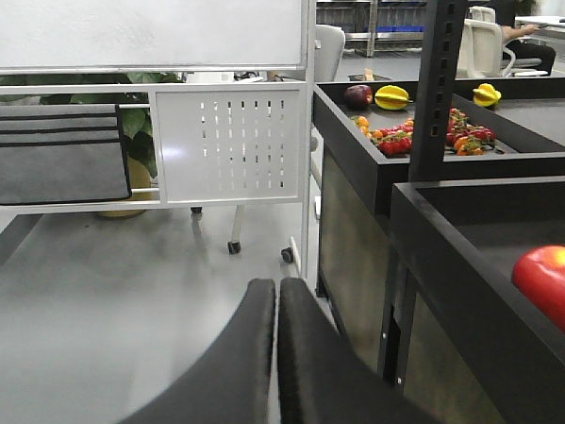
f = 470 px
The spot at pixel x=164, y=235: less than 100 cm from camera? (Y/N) N.
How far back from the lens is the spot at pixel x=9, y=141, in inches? 53.1 in.
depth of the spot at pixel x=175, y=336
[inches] 59.9 in.
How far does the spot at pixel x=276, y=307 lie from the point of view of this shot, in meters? 0.080 m.
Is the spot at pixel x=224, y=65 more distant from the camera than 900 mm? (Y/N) Y.
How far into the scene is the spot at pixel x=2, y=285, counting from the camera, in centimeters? 176.1 cm.
